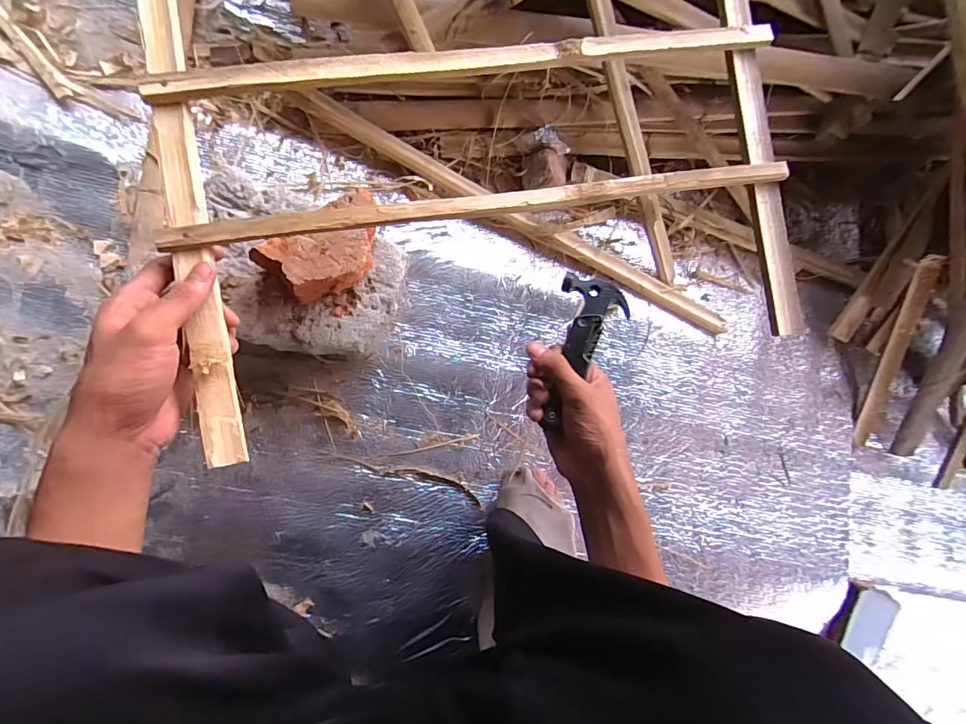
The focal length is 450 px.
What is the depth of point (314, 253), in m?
0.377
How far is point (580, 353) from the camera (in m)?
0.418
